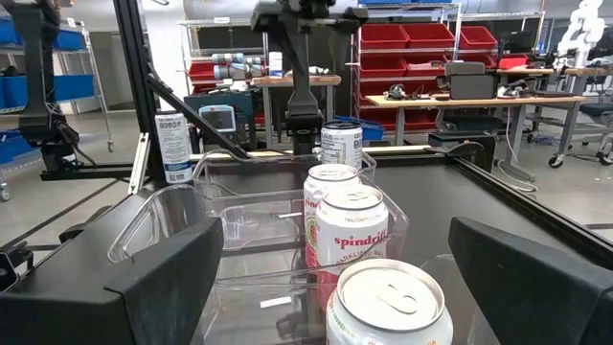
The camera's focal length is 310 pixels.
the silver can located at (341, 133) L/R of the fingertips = Right.
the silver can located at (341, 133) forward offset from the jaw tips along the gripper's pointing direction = 0.315 m.
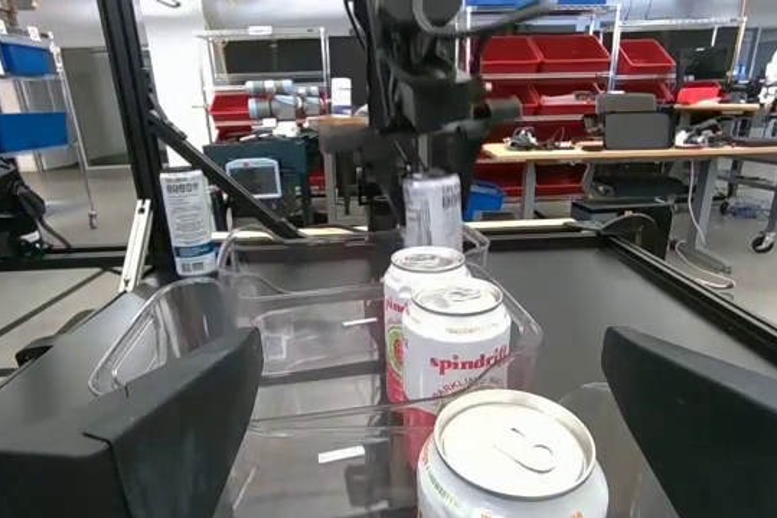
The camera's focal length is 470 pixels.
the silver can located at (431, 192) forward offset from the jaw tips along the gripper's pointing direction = 0.310 m.
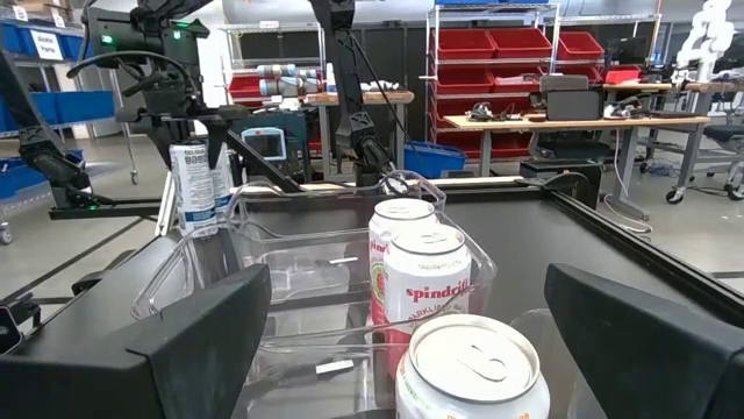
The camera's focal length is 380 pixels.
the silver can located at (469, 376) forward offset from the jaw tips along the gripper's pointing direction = 0.026 m.
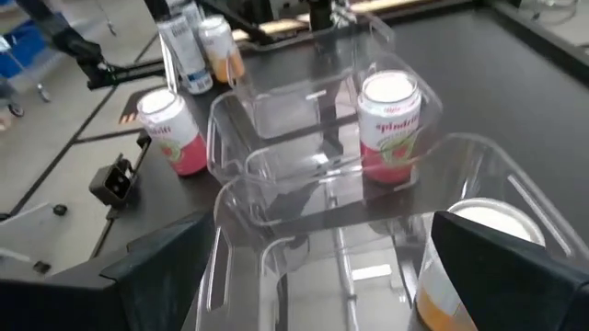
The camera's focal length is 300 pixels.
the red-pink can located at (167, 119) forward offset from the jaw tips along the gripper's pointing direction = 0.287 m.
